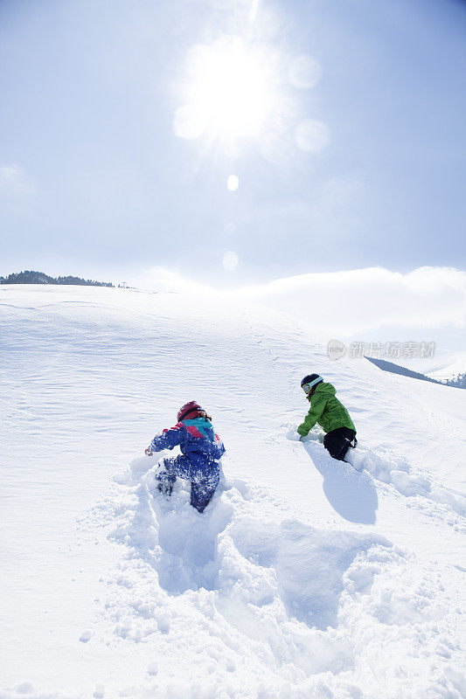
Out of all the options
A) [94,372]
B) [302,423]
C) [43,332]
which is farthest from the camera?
[43,332]

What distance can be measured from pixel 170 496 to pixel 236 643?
1.56 m

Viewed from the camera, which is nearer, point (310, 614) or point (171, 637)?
point (171, 637)

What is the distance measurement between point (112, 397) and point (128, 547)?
11.1 ft

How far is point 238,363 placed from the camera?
8523mm

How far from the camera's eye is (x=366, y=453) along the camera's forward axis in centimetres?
493

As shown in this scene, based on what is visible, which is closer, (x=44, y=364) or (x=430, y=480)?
(x=430, y=480)

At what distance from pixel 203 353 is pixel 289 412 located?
11.1 feet

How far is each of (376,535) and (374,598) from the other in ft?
2.34

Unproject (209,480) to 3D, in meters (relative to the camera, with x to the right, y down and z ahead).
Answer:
(-0.25, 1.39, 3.41)

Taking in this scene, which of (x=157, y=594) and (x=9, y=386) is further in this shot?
(x=9, y=386)

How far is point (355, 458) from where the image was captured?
4750 mm

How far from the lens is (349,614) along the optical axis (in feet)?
7.89

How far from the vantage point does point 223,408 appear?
6.10m

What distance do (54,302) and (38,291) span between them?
3.15 meters

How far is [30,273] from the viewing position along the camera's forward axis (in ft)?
157

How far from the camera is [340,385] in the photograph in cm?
823

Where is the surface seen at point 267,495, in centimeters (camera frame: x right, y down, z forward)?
(38, 164, 361)

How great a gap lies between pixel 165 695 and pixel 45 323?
9.29 meters

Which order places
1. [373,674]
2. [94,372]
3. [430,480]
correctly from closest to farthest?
[373,674] < [430,480] < [94,372]

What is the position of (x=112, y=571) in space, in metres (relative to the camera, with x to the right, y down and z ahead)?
(-0.94, 1.73, 2.52)

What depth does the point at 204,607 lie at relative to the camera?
7.70 ft

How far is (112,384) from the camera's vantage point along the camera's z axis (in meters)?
6.37
